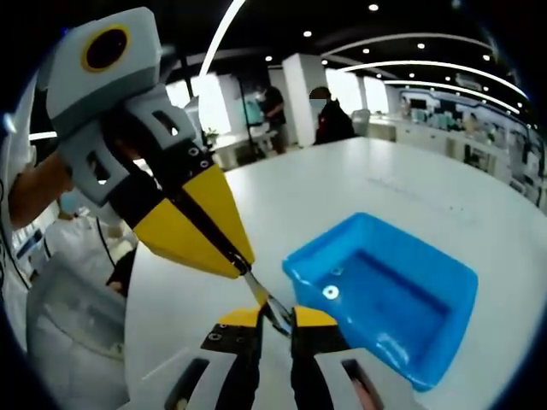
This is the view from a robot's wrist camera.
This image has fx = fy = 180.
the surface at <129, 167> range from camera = 65 millimetres
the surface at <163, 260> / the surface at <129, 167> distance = 298 millimetres
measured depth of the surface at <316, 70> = 2677 millimetres
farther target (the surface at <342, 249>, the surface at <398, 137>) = The surface at <398, 137>
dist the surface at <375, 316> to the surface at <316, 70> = 4041 millimetres
